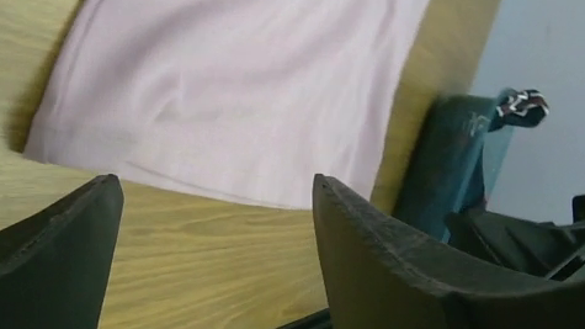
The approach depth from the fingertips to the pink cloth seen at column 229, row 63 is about 0.129m.
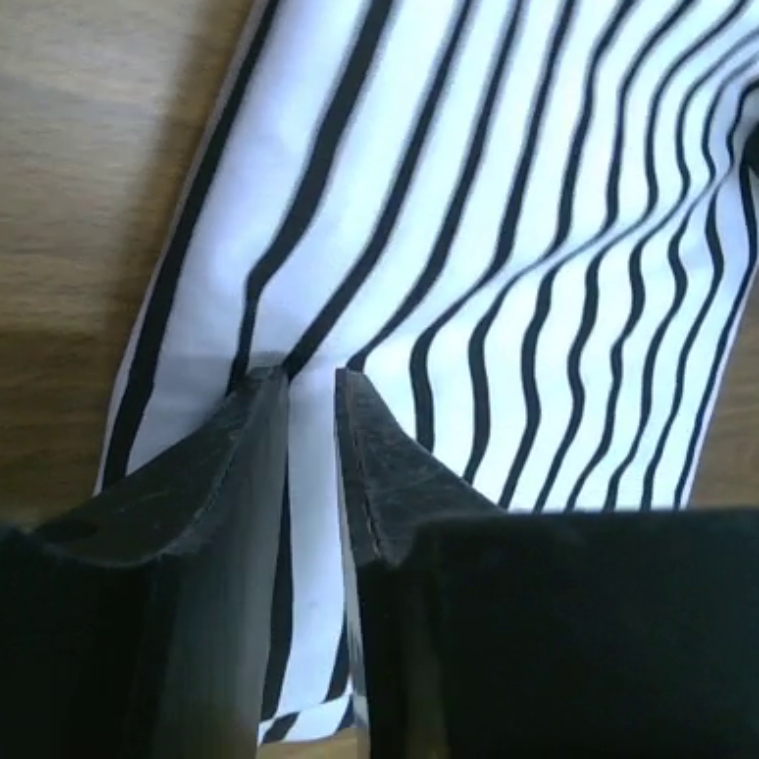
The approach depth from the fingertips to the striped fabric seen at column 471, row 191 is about 0.040m.
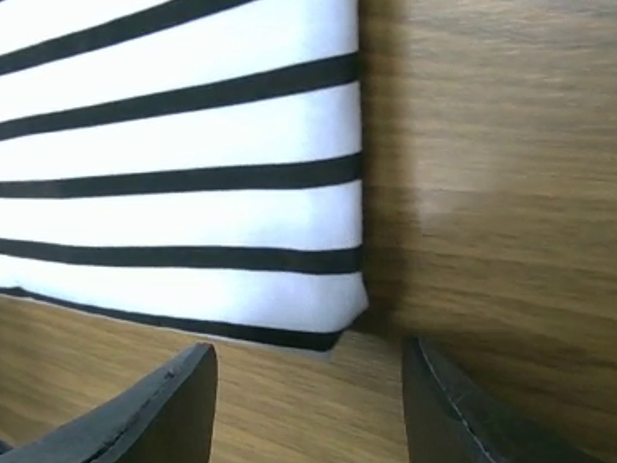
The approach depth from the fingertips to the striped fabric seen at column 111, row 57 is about 0.065m.
